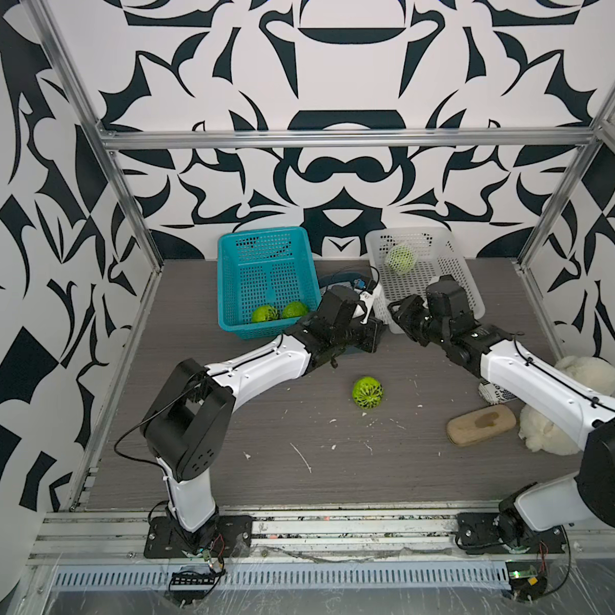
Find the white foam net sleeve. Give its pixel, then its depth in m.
(401, 258), 1.128 m
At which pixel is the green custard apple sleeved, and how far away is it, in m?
(401, 260), 1.131 m
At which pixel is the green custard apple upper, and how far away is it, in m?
(367, 393), 0.880 m
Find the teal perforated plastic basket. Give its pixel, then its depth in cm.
(257, 268), 120.1 cm
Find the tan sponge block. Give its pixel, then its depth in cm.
(463, 428), 86.1 cm
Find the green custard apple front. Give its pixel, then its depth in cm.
(263, 313), 101.2 cm
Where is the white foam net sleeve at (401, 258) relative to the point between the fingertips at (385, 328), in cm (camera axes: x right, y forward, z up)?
8.5, 25.9, 18.5
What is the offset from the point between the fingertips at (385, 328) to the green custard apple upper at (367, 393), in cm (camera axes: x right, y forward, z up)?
-3.9, 1.1, -14.8
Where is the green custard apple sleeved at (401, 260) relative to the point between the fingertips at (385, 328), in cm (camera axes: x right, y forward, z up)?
8.5, 26.2, 18.1
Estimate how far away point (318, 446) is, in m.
0.87
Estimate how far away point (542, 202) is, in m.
1.12
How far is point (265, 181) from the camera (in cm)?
105.8
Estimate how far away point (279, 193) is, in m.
1.10
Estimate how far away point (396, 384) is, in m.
0.97
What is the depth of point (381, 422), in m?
0.91
